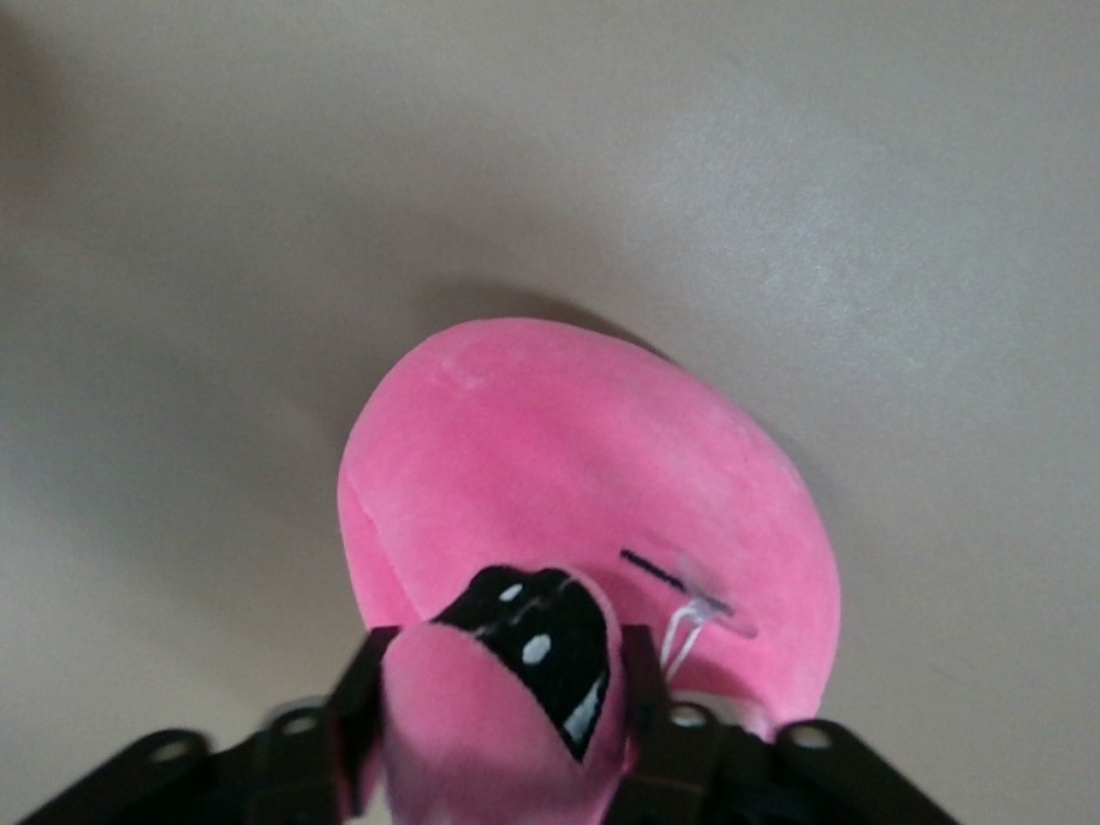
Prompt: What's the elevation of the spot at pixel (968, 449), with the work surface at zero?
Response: Roughly 0.000 metres

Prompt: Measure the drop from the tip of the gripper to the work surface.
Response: Roughly 0.133 metres

